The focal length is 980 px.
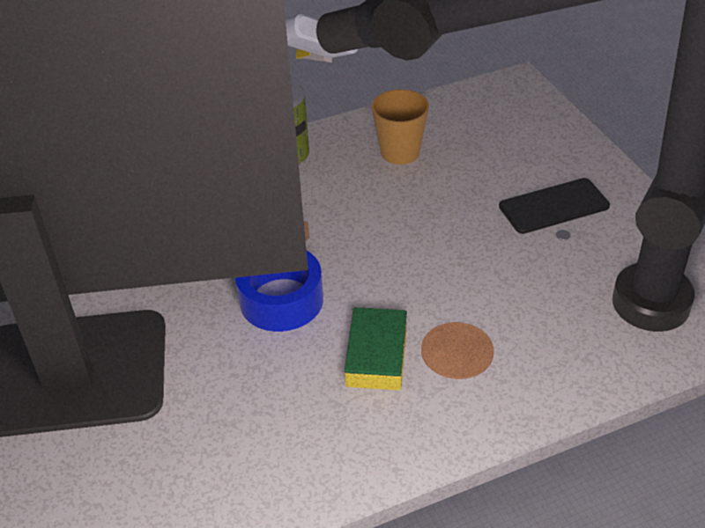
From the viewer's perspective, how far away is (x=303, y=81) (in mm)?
2905

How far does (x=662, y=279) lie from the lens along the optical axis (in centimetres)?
114.3

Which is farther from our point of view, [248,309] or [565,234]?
[565,234]

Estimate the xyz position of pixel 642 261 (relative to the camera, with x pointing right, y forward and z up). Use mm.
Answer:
(342, 1148, 3)

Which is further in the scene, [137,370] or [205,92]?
[137,370]

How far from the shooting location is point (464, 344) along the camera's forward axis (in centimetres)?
117.2

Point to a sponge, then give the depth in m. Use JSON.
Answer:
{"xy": [376, 348], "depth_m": 1.135}

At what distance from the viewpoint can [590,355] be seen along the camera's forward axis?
1.159 m

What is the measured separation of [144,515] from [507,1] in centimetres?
65.0

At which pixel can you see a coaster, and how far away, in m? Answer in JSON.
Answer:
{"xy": [457, 350], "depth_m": 1.165}

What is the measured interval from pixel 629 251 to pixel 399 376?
38.5 cm

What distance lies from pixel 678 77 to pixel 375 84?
195.2 cm

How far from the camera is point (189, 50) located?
34.55 inches

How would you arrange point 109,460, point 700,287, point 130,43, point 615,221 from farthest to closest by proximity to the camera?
point 615,221 > point 700,287 > point 109,460 > point 130,43

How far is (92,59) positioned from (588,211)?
28.67 inches

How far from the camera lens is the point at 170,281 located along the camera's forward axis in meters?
1.073

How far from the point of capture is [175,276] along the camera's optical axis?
3.508 feet

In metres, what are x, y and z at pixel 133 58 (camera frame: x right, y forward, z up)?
(-0.197, 0.876, 0.185)

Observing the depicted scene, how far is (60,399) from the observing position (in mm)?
1125

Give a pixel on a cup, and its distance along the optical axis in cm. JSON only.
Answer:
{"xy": [400, 135], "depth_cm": 138.2}
